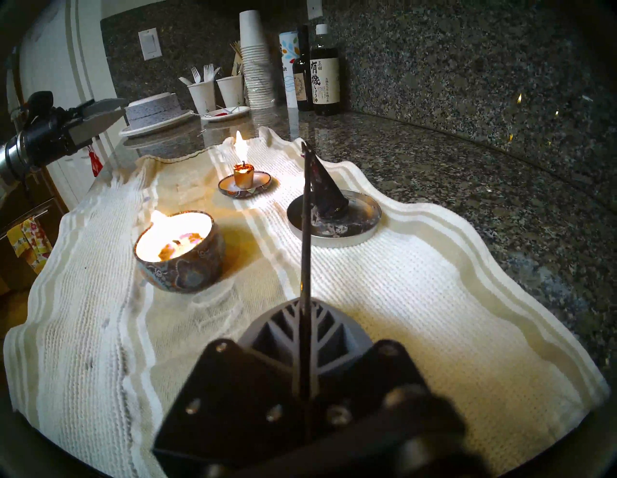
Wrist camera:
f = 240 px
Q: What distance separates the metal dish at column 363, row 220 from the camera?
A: 0.202 meters
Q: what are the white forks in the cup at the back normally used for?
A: eating food
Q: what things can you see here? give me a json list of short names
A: ["candle in a dark bowl", "small lit candle on a little dish", "dark cone on a round dish", "striped cloth", "stone countertop", "stack of cups", "cups holding plastic forks", "dark bottles", "wall outlet", "robot arm", "gripper"]
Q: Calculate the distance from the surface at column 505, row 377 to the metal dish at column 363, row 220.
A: 0.146 meters
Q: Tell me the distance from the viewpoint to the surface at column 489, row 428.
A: 0.077 meters
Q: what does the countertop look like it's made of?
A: dark speckled granite
